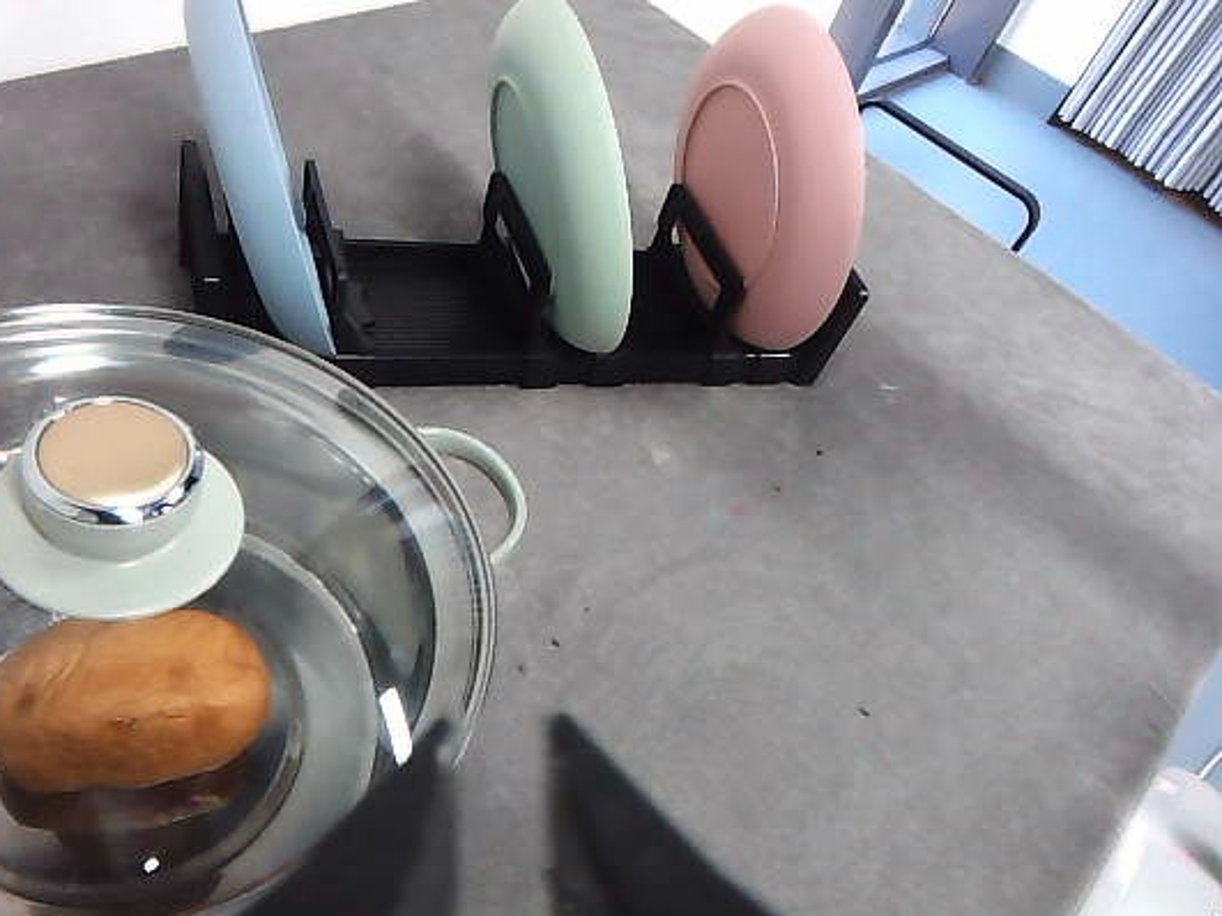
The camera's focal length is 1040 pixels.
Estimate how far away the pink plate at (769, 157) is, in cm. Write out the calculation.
Real span ≈ 19.4 cm
Edge pixels: (770, 8), (770, 346)
Span in the image = 346 - 8 = 338 px
Distance from the camera = focal length * real span / span in the image = 1040 * 19.4 / 338 = 59.7 cm
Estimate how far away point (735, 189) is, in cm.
63.5
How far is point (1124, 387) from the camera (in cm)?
82.6
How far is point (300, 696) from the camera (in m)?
0.434
